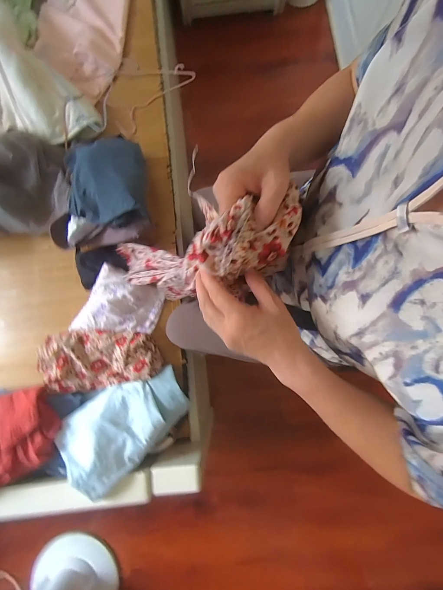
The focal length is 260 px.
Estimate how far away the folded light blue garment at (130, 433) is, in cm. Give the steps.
Edges: (67, 476), (175, 375)
True size ≈ 31.2 cm
Apparent size = √((175 − 67)² + (476 − 375)²) = 148 px
Distance = focal length × true size / apparent size = 260 × 31.2 / 148 = 54.8 cm
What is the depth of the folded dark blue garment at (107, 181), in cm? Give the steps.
Edges: (106, 137), (106, 225)
True size ≈ 21.0 cm
Apparent size = 225 − 137 = 88 px
Distance = focal length × true size / apparent size = 260 × 21.0 / 88 = 62.0 cm
